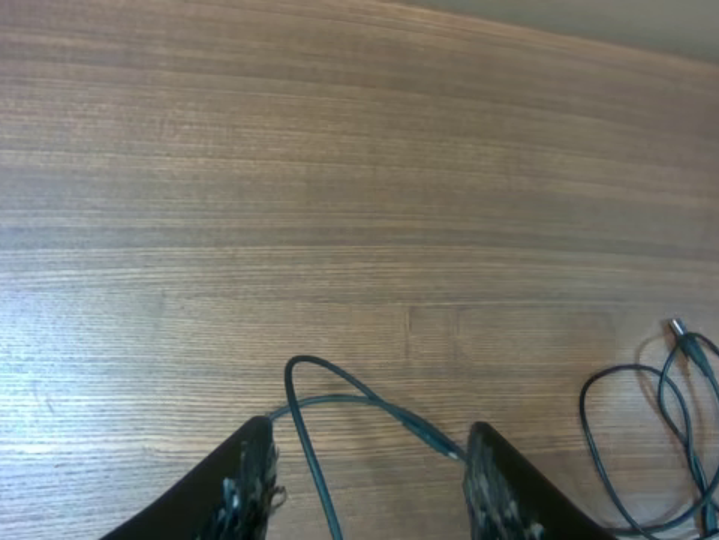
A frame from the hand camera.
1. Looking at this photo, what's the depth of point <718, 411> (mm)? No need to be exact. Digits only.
371
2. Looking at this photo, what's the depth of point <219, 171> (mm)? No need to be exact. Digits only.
349
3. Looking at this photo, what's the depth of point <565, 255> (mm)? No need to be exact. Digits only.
386
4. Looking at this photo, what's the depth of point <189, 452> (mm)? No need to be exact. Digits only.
290
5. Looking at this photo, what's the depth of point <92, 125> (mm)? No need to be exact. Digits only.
341
